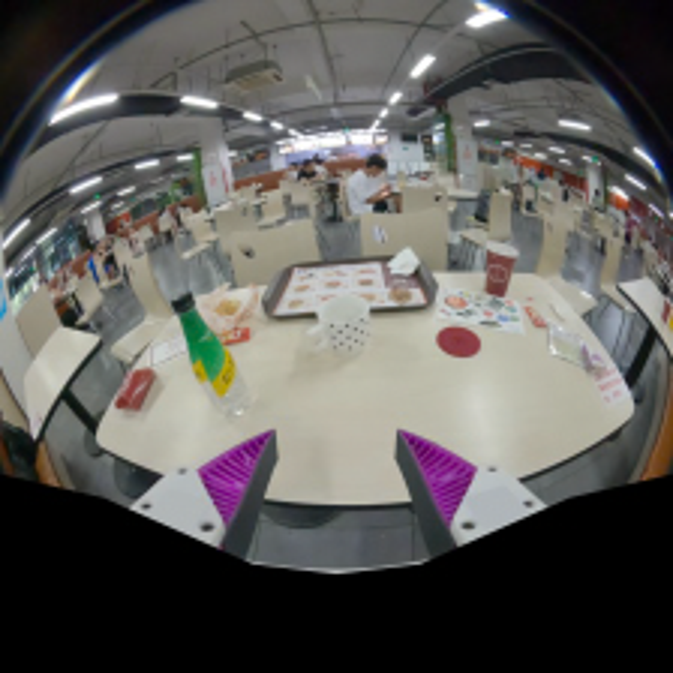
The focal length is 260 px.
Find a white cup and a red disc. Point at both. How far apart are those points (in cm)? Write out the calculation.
White cup: pixel (344, 325), depth ≈ 41.6 cm
Red disc: pixel (458, 341), depth ≈ 46.7 cm
Offset across the image ≈ 22.2 cm
Depth offset = 46.7 - 41.6 = 5.1 cm
Total distance = √(offset across the image² + depth offset²) = √(22.2² + 5.1²) = 22.8 cm
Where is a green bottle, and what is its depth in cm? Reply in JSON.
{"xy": [214, 365], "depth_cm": 32.8}
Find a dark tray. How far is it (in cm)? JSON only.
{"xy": [425, 277], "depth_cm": 62.1}
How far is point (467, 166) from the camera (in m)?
4.96
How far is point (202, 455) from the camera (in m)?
0.33
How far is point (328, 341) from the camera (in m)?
0.45
